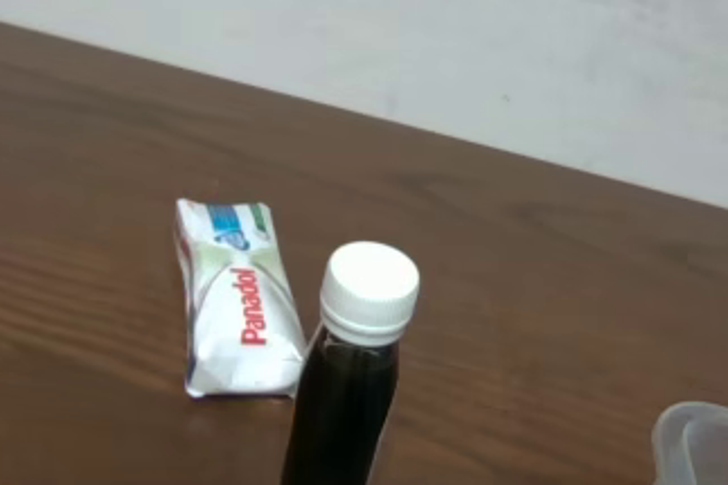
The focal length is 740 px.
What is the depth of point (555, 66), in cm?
56.1
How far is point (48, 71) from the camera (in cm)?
54.9
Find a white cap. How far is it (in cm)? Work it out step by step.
Position in the image: (370, 278)
Endpoints: (356, 344), (381, 243)
Apparent size = √((381 - 356)² + (344 - 243)²) = 104 px
Physical size ≈ 3.3 cm
Distance = focal length × physical size / apparent size = 740 × 3.3 / 104 = 23.5 cm
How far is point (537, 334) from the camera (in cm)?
41.0
